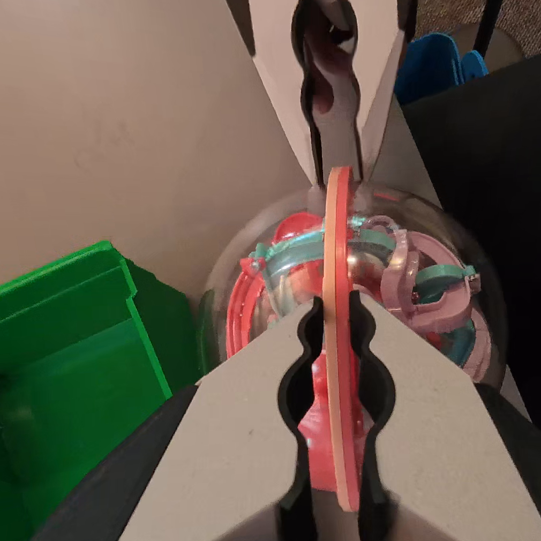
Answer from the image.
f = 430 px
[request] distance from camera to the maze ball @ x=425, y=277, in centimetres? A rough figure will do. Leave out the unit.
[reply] 17
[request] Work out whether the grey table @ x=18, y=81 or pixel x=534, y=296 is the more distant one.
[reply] grey table @ x=18, y=81
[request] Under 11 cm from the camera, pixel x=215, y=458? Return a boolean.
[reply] True
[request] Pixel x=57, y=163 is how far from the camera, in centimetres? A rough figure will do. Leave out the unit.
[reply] 40
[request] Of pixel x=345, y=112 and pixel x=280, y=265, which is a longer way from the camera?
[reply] pixel x=345, y=112
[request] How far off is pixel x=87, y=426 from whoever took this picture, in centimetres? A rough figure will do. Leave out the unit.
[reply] 35
